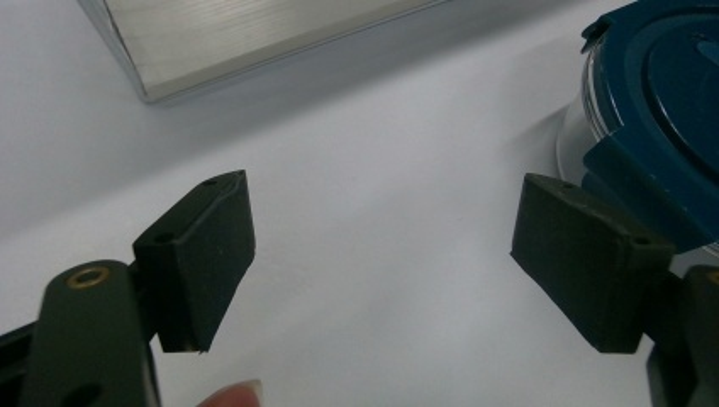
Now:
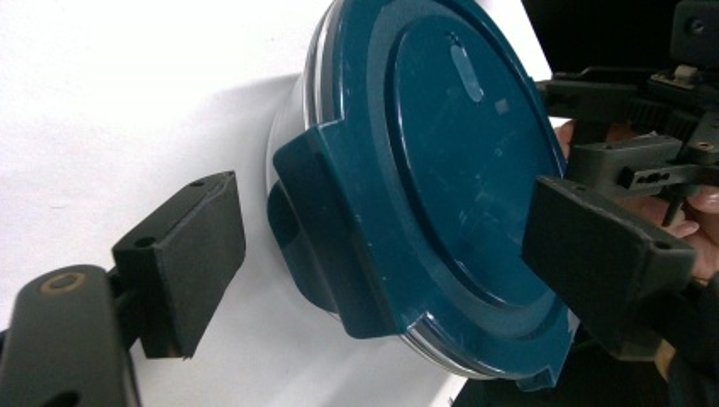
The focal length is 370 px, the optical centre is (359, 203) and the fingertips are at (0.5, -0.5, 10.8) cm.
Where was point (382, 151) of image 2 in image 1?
[658, 137]
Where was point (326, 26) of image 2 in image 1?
[591, 72]
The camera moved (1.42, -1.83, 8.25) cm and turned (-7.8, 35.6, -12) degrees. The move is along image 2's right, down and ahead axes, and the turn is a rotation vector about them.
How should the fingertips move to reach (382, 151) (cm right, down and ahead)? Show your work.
Match in image 1: (658, 137)
Lens distortion: small, but there's too little parallax to triangulate reliably
Depth ≈ 8.6 cm
Right of the camera = (x − centre x) × depth / focal length = (382 − 359) × 8.6 / 370 = 0.5 cm
Down from the camera = (y − centre y) × depth / focal length = (151 − 203) × 8.6 / 370 = -1.2 cm
Offset = (right, down, depth) − fingertips = (0.5, -1.2, 8.6) − (0.5, -0.5, 10.8) = (0.0, -0.7, -2.2) cm
Between the fingers? maybe
